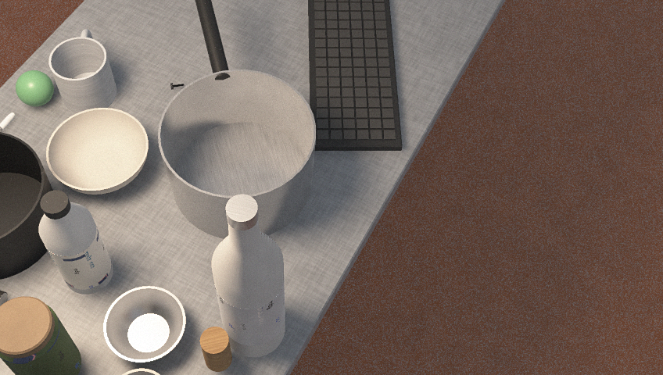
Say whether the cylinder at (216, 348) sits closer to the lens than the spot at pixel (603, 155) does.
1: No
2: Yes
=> 2
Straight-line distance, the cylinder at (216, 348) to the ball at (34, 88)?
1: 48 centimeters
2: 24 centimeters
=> 1
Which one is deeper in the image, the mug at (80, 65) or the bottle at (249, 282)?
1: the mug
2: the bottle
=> 1
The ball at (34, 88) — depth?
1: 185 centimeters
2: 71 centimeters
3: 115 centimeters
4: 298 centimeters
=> 3
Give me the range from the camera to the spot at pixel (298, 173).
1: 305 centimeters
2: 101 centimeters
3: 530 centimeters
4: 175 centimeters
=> 2
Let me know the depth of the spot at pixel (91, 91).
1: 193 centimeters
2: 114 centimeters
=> 2
